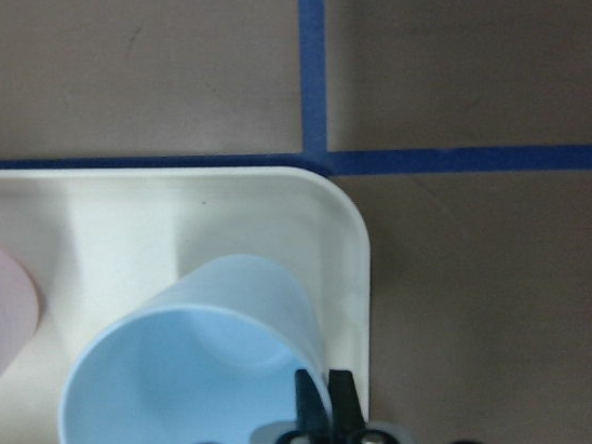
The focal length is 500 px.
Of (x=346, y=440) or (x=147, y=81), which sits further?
(x=147, y=81)

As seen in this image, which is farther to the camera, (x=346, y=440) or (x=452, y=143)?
(x=452, y=143)

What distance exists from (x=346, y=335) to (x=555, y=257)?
3.66 inches

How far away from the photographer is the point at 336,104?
198 mm

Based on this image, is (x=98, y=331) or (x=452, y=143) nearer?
(x=452, y=143)

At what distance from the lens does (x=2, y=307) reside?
0.615 ft

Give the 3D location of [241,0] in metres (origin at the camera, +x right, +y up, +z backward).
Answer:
(-0.021, 0.084, -0.190)

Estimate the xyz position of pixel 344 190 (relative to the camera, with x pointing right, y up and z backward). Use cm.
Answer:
(2.0, 1.3, -20.6)

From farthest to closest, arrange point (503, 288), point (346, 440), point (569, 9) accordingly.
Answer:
1. point (503, 288)
2. point (569, 9)
3. point (346, 440)

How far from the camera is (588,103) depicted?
7.67 inches

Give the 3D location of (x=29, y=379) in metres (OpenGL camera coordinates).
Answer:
(-0.121, -0.072, -0.227)

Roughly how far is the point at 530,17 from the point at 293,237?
124 mm

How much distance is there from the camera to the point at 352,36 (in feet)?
0.629

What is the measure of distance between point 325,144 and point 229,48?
53 millimetres

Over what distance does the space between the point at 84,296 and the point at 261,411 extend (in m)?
0.093

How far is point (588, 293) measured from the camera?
0.694 ft

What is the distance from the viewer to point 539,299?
213mm

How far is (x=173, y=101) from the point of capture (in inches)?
7.84

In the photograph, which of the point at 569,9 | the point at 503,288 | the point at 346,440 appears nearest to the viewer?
the point at 346,440

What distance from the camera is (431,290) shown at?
8.40 inches

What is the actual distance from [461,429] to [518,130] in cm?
13.4

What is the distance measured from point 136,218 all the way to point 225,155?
46 mm

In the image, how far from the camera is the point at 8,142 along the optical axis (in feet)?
0.671
